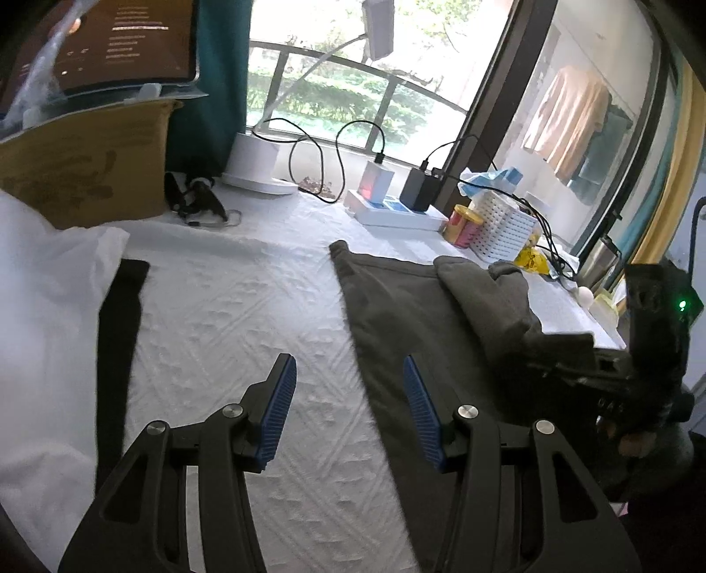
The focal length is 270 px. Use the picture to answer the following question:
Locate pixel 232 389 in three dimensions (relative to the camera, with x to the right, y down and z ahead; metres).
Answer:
(-0.074, 0.063, 0.152)

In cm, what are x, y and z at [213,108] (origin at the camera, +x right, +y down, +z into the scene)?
(-17.6, -23.4, 26.3)

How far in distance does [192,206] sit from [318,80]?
5.460 ft

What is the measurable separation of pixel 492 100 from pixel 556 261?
359mm

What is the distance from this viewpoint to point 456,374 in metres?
0.216

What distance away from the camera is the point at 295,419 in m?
0.153

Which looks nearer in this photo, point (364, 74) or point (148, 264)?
point (148, 264)

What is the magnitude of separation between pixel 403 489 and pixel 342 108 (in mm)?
1931

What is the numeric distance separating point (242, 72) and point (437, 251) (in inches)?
15.02

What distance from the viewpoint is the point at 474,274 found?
28.0cm

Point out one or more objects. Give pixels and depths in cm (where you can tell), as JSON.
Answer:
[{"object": "white perforated basket", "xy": [503, 225], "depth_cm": 38.8}, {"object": "cardboard box", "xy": [88, 168]}, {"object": "worktop", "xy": [230, 318], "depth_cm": 19.0}, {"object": "white power strip", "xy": [397, 212], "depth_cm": 39.4}, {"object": "red-and-yellow can", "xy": [461, 227], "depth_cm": 41.8}, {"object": "dark grey garment", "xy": [397, 318], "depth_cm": 24.0}]

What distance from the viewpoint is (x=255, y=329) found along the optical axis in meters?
0.192

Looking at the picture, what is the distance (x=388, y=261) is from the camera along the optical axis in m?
0.321

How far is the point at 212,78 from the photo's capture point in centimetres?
23.0

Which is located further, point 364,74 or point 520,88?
point 364,74

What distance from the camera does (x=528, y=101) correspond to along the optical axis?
4.300 ft

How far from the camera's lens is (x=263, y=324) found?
19.8 centimetres

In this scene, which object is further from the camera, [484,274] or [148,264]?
[484,274]
